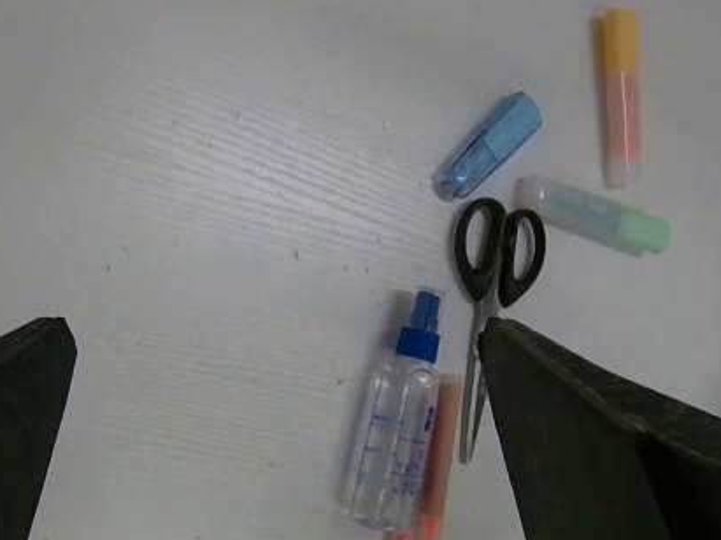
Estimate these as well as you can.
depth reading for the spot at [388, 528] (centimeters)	36.2
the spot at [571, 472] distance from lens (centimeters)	10.7
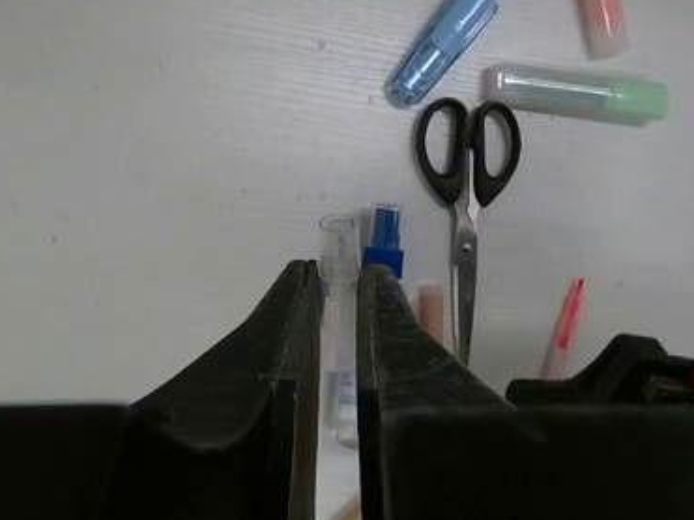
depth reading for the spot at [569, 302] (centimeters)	44.7
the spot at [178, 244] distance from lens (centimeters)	38.9
